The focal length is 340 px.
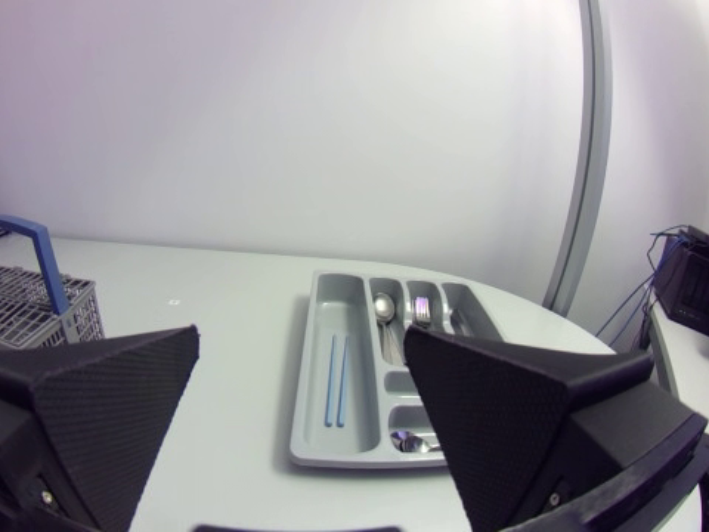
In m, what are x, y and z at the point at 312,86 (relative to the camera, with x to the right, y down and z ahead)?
(-0.081, -0.389, 0.651)

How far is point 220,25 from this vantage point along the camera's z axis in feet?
1.845

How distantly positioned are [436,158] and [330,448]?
65.3 cm

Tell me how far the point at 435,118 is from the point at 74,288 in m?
0.754

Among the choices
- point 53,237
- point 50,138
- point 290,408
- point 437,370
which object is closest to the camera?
point 437,370

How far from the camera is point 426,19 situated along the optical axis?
0.610 metres

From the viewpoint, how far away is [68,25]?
0.462 meters

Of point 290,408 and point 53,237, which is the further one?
point 53,237

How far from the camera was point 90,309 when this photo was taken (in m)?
0.295

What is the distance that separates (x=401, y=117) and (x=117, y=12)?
76.3cm

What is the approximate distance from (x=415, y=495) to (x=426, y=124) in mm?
707

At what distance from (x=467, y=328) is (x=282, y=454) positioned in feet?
1.217

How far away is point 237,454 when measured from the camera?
0.905 ft

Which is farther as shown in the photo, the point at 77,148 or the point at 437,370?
the point at 77,148

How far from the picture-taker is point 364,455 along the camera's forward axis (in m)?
0.267

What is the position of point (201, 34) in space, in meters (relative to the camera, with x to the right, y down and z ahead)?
(-0.325, -0.521, 0.563)

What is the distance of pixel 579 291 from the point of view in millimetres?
929

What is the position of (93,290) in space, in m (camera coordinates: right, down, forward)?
(-0.298, 0.033, 0.302)

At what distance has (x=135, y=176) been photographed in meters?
0.671

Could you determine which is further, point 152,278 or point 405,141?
point 405,141

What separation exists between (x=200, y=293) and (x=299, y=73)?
0.503 metres

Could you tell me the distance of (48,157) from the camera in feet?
1.971

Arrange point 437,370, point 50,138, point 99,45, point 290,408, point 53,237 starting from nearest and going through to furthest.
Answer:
point 437,370 → point 290,408 → point 99,45 → point 50,138 → point 53,237
